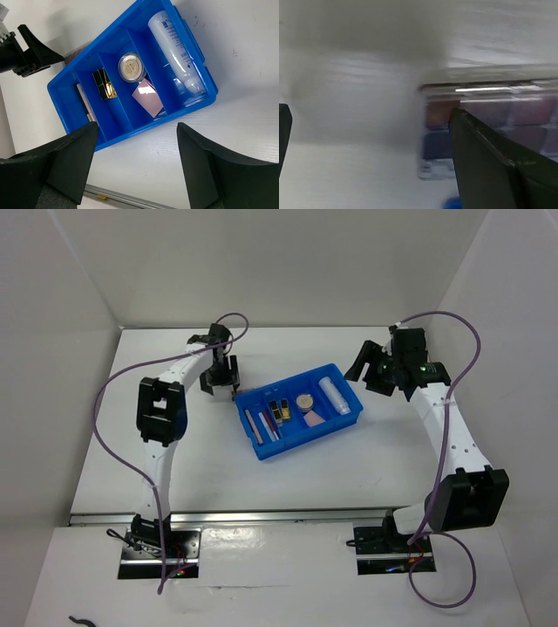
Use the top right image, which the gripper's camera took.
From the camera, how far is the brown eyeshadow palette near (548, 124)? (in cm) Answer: 17.3 centimeters
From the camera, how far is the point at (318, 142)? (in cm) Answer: 16.9 centimeters
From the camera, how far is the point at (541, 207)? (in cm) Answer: 6.9 centimeters
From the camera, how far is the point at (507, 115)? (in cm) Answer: 16.7 centimeters
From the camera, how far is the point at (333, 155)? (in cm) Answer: 17.5 centimeters
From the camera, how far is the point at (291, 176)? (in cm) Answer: 18.1 centimeters
